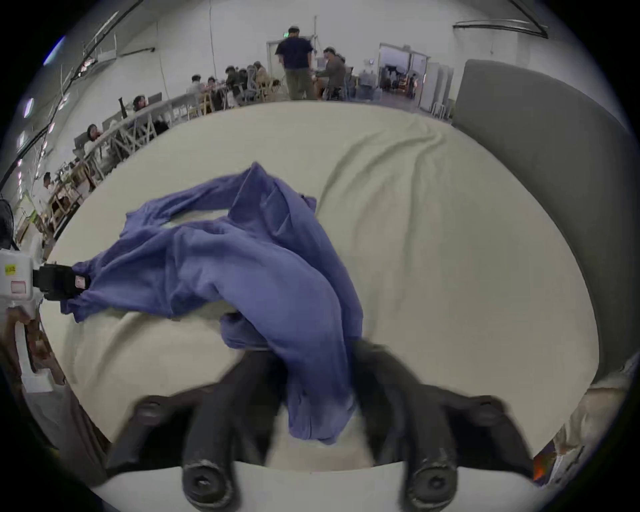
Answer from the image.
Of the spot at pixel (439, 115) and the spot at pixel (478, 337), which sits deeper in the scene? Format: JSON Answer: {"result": "spot at pixel (439, 115)"}
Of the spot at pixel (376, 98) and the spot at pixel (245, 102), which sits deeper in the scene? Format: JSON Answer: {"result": "spot at pixel (376, 98)"}
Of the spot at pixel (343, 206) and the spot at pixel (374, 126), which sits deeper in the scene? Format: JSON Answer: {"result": "spot at pixel (374, 126)"}
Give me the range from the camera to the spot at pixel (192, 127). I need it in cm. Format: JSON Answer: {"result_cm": 72.6}
